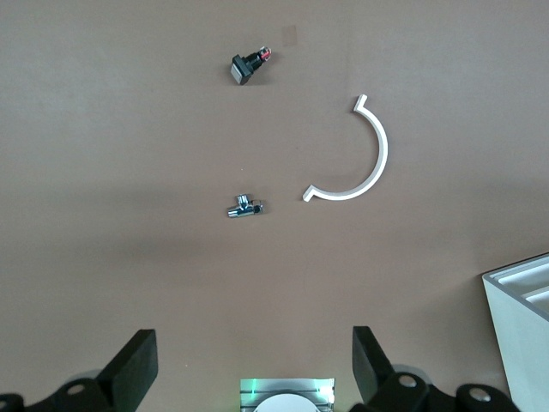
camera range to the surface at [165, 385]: 66.5cm
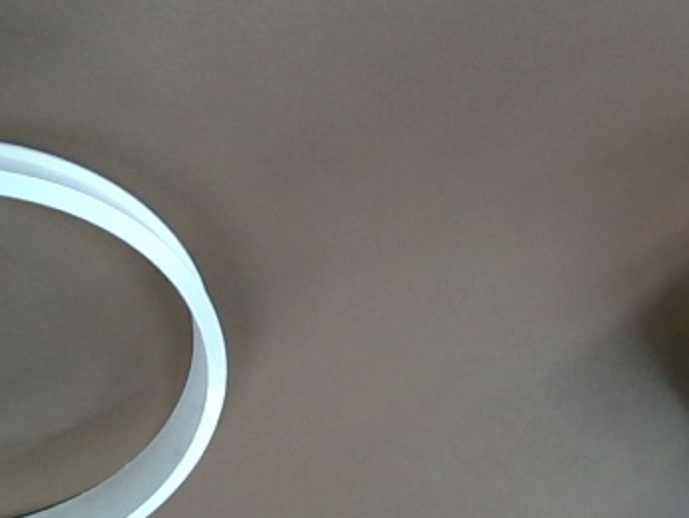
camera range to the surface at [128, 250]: 26.8cm
